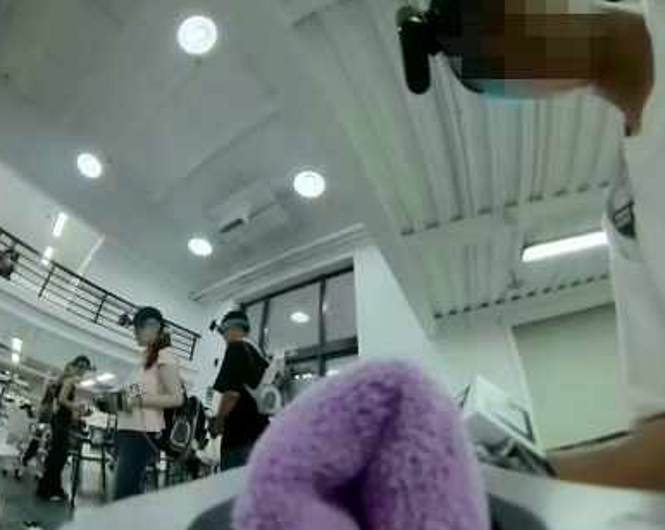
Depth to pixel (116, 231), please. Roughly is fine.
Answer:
538 cm
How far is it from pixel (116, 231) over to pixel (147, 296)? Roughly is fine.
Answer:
173 cm
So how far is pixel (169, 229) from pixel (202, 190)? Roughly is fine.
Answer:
159 cm
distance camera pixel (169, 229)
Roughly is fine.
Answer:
620 cm
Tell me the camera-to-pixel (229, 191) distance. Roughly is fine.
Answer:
560 cm
